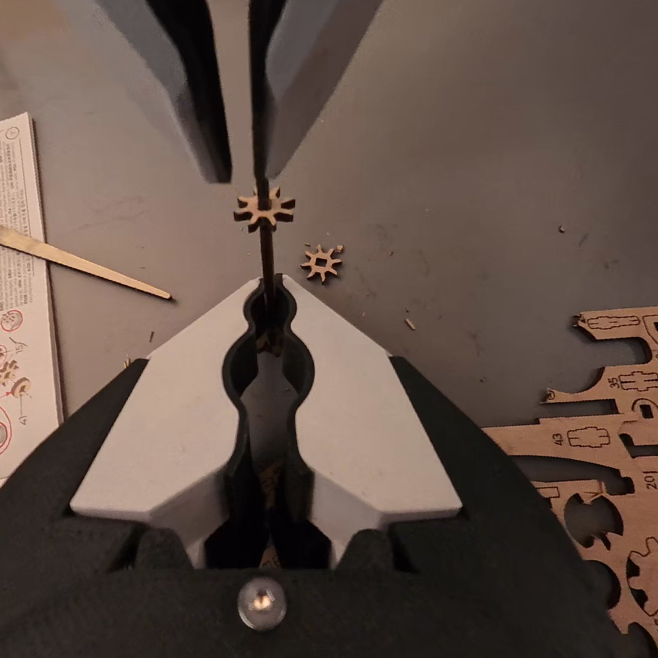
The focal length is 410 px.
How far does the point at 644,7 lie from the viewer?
0.201 metres

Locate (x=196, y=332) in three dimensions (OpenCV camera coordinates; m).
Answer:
(-0.035, 0.000, 0.101)

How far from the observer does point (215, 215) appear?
161mm

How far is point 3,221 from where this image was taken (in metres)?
0.153

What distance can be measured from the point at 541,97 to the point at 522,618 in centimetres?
19.7

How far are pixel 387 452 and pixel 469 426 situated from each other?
0.059 feet

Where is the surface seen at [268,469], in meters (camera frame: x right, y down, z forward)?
(-0.022, 0.046, 0.136)

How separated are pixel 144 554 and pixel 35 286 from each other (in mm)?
136

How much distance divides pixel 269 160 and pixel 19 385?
0.133 m

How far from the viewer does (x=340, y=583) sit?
0.054 m

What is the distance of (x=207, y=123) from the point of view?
5.9 cm

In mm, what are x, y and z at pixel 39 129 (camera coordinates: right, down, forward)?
(-132, -91, 166)

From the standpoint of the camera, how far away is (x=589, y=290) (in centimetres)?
16.2

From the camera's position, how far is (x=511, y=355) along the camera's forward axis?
154 millimetres

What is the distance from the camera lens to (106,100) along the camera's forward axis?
0.172 metres

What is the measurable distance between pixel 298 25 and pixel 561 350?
143 millimetres

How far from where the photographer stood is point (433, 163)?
6.82 inches

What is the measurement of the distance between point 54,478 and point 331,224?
128mm
